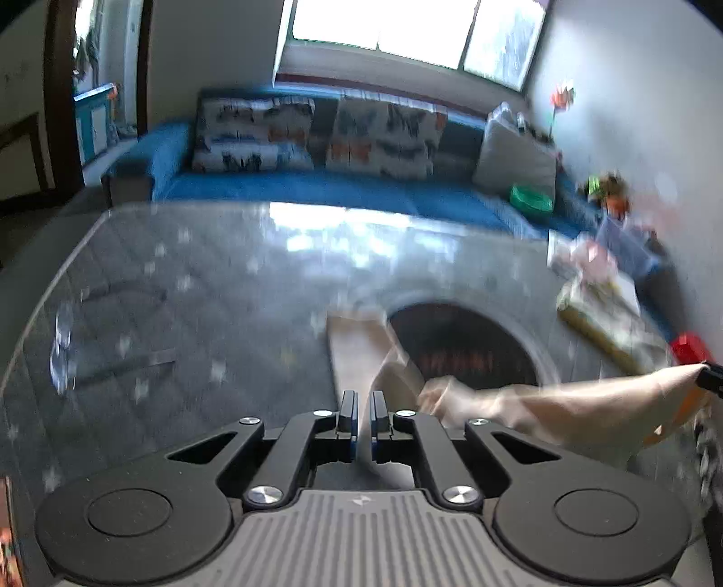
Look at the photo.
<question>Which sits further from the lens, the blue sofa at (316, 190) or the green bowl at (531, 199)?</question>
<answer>green bowl</answer>
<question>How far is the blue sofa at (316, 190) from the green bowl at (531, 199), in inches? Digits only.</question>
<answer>47</answer>
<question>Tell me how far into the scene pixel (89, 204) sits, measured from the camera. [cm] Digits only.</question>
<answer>156</answer>
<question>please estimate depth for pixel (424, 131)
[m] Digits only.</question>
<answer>1.61</answer>
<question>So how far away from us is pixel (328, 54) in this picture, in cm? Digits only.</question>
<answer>179</answer>
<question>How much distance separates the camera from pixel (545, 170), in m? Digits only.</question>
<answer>1.76</answer>
